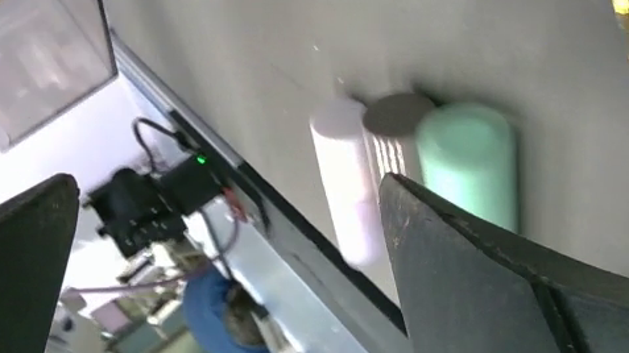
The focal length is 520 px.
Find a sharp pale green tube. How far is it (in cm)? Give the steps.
Position in the image: (466, 140)
Endpoints: (423, 169), (515, 167)
Apparent size = √((515 − 423)² + (169 − 167)²) = 92 px
True size ≈ 3.1 cm
Depth = focal length × true size ÷ apparent size = 520 × 3.1 ÷ 92 = 17.5 cm
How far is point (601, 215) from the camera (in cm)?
16.7
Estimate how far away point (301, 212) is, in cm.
46.1
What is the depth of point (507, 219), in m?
0.191
